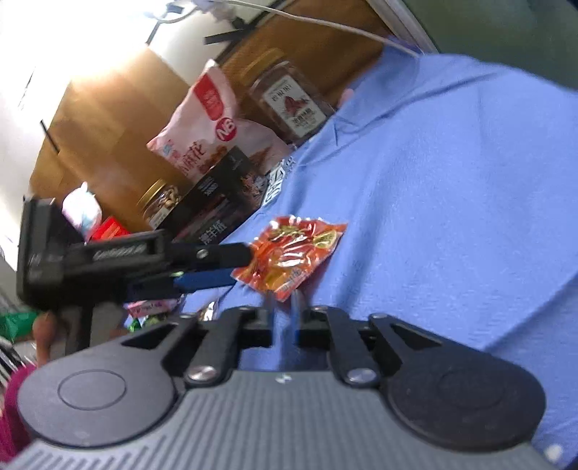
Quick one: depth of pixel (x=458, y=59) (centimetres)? 21.5 cm.
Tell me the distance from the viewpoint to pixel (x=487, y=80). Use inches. 6.2 in.
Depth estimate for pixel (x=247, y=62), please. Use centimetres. 43.9 cm.
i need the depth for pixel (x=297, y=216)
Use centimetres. 24.3 cm.
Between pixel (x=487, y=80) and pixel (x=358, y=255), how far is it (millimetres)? 203 mm.
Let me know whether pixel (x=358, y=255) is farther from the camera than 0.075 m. Yes.
